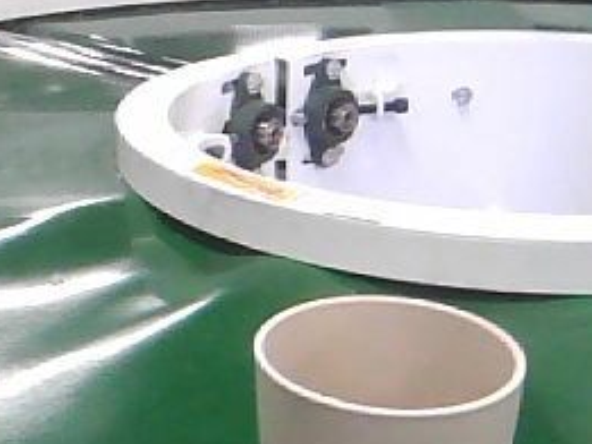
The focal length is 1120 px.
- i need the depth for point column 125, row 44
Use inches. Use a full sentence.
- From the viewpoint of this photo, point column 125, row 44 is 51.2 inches away.
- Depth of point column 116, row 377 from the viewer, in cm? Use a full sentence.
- From the lens, point column 116, row 377 is about 51.8 centimeters away.
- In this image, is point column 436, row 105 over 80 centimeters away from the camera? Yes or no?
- yes
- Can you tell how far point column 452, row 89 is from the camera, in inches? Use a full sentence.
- Point column 452, row 89 lies at roughly 45.6 inches from the camera.
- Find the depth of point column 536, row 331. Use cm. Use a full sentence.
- The distance from the camera to point column 536, row 331 is 57.6 centimeters.
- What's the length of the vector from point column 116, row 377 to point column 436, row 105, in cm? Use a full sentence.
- The Euclidean distance from point column 116, row 377 to point column 436, row 105 measures 70.3 centimeters.
